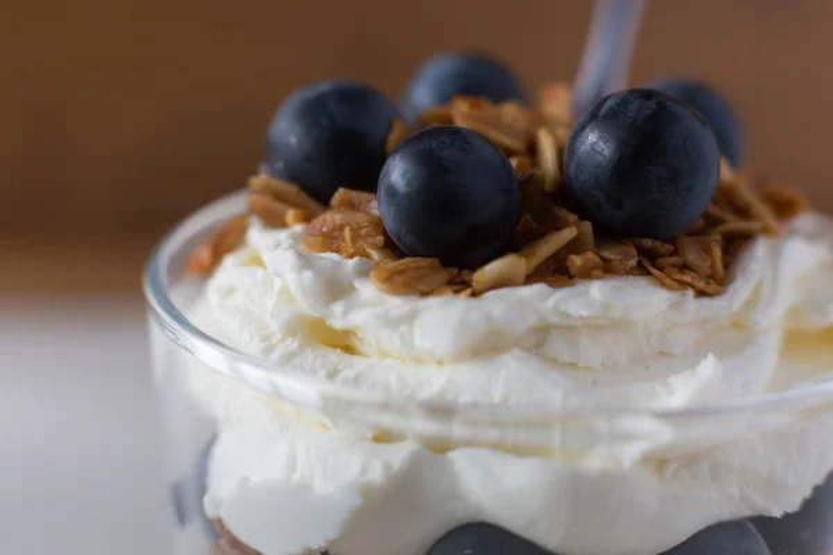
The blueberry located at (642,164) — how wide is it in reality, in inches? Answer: 0.6
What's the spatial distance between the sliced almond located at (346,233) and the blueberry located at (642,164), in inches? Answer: 1.3
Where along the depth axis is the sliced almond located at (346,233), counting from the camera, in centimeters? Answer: 16.3
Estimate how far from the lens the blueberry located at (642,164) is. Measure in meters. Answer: 0.157
